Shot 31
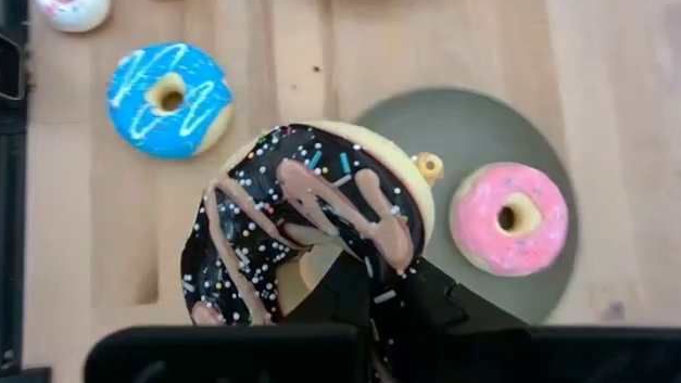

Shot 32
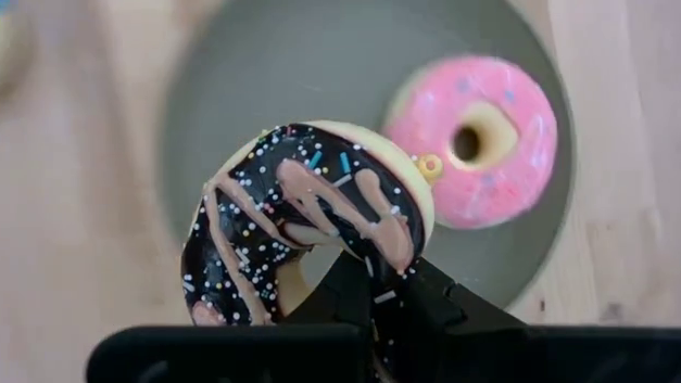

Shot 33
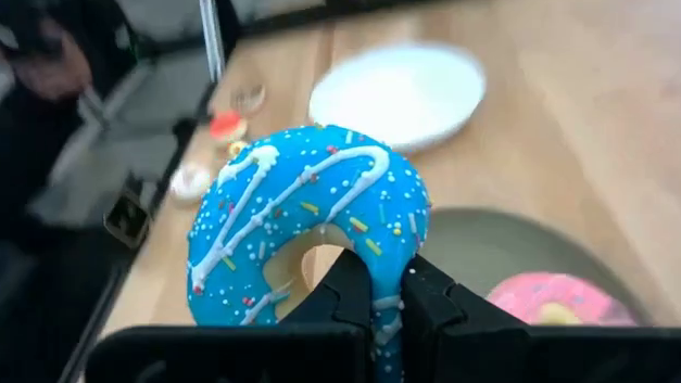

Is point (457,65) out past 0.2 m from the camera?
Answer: yep
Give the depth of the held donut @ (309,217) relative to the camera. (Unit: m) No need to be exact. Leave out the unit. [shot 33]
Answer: 0.09
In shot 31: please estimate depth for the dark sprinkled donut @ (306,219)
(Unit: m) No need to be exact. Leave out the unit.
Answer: 0.09
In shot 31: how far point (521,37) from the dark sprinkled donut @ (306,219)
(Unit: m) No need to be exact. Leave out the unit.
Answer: 0.29
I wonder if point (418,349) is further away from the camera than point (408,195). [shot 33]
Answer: nope
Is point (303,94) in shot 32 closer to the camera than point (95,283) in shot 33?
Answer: yep
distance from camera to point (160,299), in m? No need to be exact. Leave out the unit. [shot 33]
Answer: 0.30
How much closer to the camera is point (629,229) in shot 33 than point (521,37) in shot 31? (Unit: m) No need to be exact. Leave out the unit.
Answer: 0.04
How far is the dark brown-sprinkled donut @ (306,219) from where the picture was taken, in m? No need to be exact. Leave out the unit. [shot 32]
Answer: 0.09
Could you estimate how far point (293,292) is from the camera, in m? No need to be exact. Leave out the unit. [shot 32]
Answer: 0.10
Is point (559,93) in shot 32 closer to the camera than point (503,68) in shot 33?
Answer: yep
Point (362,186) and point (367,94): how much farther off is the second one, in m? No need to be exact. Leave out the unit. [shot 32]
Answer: 0.10
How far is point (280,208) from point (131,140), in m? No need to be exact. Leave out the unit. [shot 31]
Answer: 0.20
